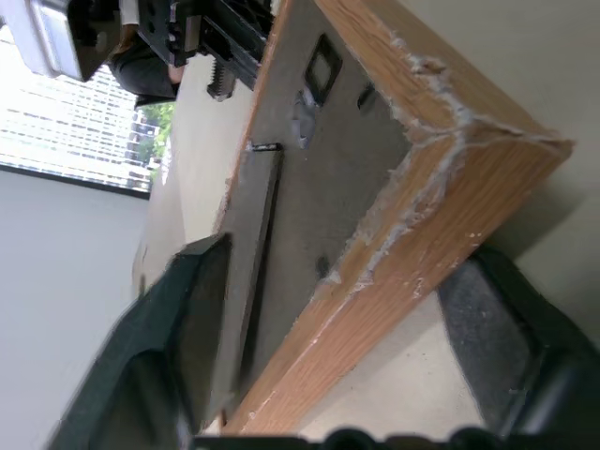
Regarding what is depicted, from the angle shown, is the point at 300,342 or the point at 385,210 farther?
the point at 300,342

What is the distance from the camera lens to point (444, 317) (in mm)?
91

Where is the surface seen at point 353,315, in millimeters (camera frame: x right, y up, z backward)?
(12, -20, -81)

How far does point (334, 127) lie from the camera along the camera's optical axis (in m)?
0.09

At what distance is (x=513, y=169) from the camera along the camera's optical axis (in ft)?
0.20

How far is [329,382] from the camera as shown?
11.0 cm

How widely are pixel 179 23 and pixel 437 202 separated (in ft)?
0.50

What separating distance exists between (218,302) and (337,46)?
7.3 cm

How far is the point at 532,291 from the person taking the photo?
71 millimetres

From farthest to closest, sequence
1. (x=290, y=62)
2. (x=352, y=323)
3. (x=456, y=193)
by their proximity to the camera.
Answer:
(x=290, y=62) → (x=352, y=323) → (x=456, y=193)

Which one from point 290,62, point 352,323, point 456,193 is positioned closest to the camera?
point 456,193

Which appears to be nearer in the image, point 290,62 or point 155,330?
point 155,330

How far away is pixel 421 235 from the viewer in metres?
0.07

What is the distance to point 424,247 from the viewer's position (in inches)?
2.69

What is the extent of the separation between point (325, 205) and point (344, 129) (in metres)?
0.02

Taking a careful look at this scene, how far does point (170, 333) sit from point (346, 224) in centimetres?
3.9

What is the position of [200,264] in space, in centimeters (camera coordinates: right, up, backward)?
(-2.2, -0.8, -8.0)

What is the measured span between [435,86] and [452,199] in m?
0.02

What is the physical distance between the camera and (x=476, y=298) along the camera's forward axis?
0.252ft

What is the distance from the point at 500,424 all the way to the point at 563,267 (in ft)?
0.11

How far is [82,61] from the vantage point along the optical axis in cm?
15.1

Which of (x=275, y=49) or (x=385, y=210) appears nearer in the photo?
(x=385, y=210)

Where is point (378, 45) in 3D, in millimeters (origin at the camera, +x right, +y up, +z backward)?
(16, 38, -77)
